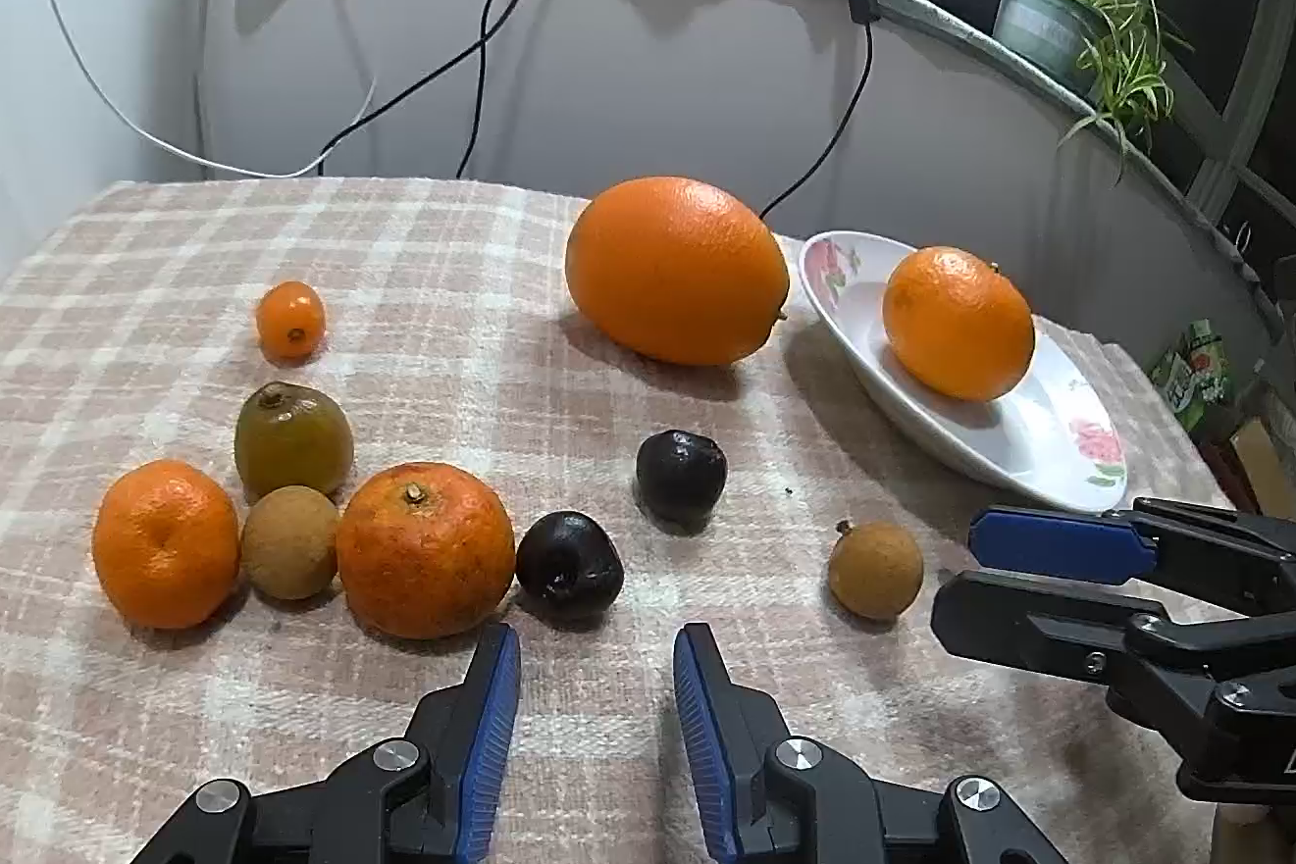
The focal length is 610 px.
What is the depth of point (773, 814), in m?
0.070
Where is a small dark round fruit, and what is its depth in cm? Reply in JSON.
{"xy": [568, 562], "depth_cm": 12.9}
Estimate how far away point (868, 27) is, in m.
0.306
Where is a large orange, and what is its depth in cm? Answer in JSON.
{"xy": [677, 270], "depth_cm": 17.4}
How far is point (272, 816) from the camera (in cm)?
6.7
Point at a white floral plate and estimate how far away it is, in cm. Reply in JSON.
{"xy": [1048, 442], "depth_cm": 22.4}
